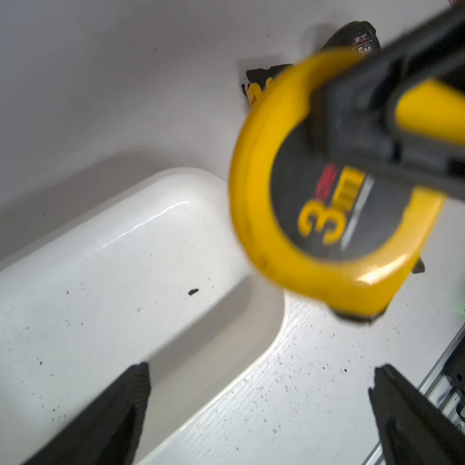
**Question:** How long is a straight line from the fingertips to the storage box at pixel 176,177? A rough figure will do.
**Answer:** It's 16 cm.

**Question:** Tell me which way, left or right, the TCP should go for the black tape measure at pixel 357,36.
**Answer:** The answer is right.

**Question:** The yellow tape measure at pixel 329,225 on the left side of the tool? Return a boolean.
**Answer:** False

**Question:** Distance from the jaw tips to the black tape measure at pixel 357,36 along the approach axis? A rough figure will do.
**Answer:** About 28 cm along the axis.

